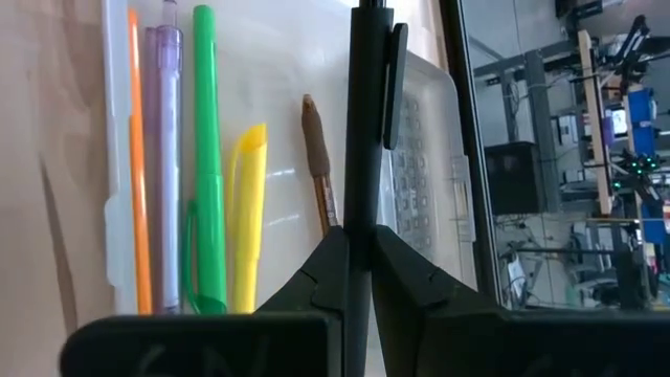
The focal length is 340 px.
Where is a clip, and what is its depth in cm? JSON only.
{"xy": [395, 85], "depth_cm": 8.6}
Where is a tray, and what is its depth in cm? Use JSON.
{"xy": [283, 125], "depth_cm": 18.9}
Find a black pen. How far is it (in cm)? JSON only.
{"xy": [364, 115], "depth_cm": 8.8}
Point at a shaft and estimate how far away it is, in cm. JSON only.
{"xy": [359, 226], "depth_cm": 9.6}
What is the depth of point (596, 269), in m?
2.594
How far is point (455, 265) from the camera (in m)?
0.296
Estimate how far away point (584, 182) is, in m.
2.466
